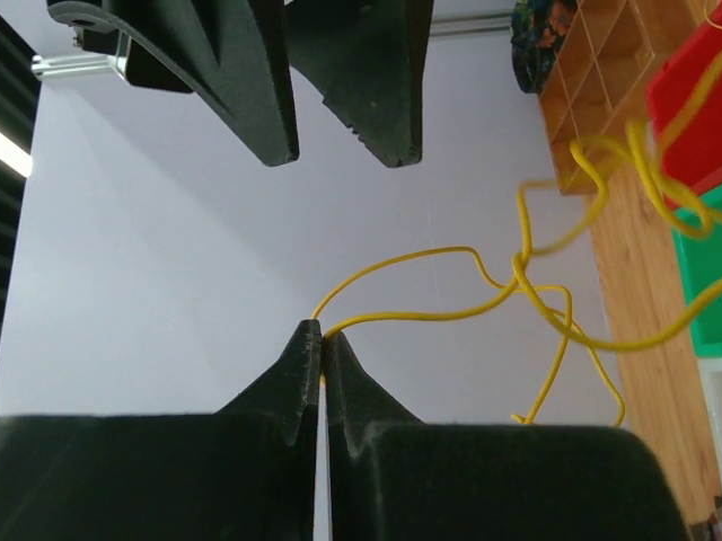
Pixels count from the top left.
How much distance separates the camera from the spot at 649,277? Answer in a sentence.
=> The distance from the camera to the spot at 649,277 is 23.7 in.
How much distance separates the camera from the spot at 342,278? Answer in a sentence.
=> The distance from the camera to the spot at 342,278 is 29.5 in.
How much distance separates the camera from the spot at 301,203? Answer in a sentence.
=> The distance from the camera to the spot at 301,203 is 31.1 in.
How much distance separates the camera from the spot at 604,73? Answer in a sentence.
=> The distance from the camera to the spot at 604,73 is 23.2 in.
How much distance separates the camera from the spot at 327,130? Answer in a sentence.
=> The distance from the camera to the spot at 327,130 is 32.6 in.
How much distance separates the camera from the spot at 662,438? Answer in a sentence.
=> The distance from the camera to the spot at 662,438 is 23.3 in.
